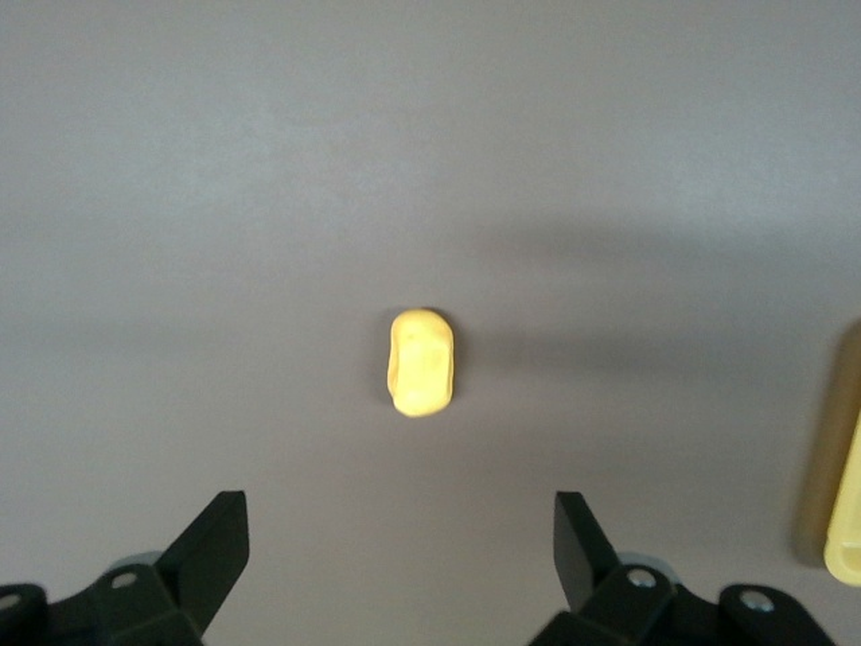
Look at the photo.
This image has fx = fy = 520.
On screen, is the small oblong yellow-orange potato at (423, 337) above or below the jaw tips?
above
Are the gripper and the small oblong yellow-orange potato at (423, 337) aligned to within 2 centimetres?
no
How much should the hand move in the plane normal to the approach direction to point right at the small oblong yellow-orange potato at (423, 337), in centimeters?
right by 0.1 and up by 3.3
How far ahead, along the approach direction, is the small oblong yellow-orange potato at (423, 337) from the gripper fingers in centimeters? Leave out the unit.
25.8
